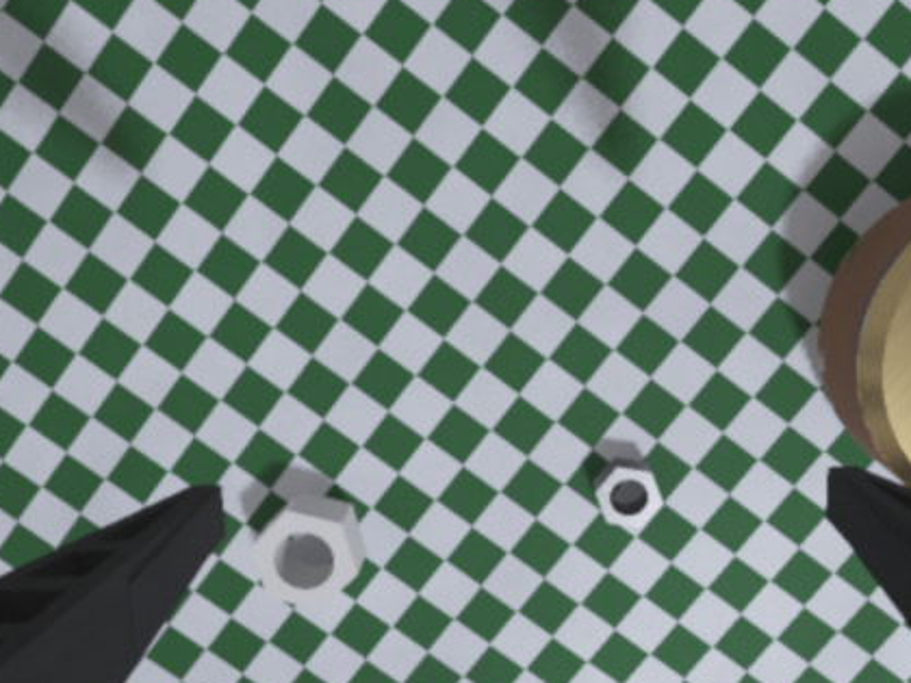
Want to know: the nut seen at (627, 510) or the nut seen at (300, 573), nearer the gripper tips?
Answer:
the nut seen at (627, 510)
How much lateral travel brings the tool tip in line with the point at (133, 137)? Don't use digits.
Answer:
ten centimetres left
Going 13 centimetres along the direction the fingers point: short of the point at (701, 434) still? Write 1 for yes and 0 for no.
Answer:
0
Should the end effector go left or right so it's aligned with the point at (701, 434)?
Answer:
right
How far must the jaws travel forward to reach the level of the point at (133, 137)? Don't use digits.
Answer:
eight centimetres
